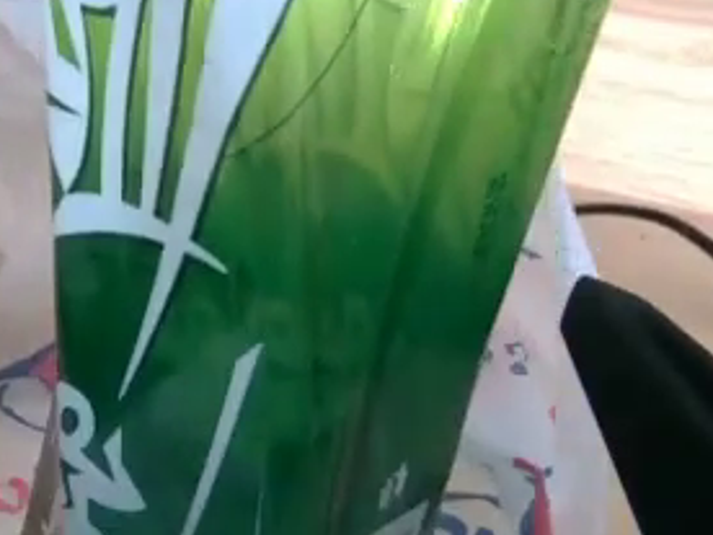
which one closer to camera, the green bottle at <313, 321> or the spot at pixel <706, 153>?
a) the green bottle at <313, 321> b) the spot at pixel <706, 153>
a
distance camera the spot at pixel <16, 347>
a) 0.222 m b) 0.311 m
a
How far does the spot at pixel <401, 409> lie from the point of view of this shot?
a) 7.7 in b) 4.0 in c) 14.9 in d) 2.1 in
b
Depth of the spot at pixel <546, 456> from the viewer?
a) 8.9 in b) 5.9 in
b
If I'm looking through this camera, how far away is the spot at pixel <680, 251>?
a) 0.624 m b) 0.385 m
b
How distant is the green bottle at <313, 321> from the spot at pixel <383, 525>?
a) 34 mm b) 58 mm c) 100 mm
a
